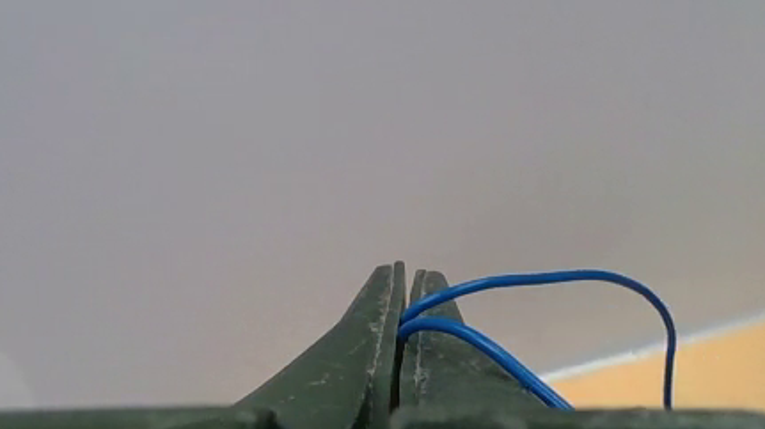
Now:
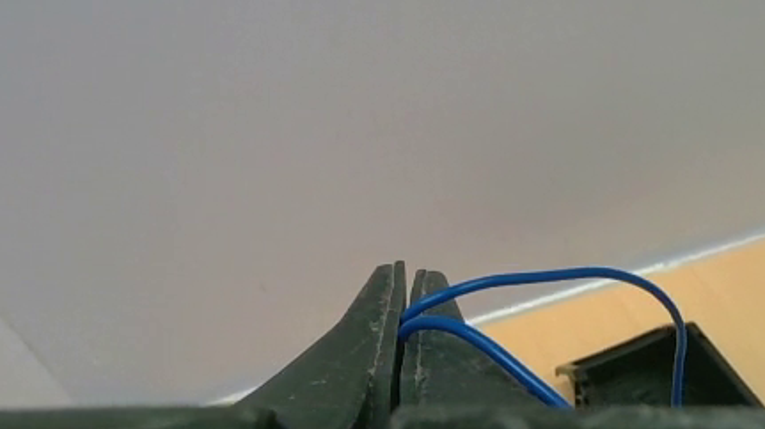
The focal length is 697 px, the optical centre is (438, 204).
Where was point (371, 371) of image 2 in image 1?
on the gripper
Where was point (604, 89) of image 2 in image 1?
[557, 196]
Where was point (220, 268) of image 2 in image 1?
[220, 349]
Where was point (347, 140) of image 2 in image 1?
[329, 240]
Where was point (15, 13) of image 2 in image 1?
[57, 137]
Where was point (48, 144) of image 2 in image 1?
[78, 241]
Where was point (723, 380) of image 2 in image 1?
out of view
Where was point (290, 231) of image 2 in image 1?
[281, 317]
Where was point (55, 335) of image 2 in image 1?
[74, 406]
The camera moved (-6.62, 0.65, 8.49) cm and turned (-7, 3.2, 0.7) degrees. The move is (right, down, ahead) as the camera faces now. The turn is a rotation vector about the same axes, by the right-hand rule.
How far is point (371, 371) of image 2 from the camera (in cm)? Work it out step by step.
Match in image 1: it moves with the camera, so can't triangulate
Depth ≈ 8.9 cm
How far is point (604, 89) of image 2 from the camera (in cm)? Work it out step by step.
Match in image 1: (557, 196)
Lens distortion: small
With the camera's turn undone = (557, 196) rotated by (7, -3.2, -0.7) degrees = (517, 109)
Disparity in x = 517 - 604 = -87 px
Pixels from centre = 517 - 438 = 79 px
Depth = (focal length × move right - pixels from centre × move ahead) / disparity = (697 × (-6.62) - 79 × 8.49) / (-87) = (-4614.14 - 670.71) / (-87) = -5284.85 / (-87) = 60.7 cm
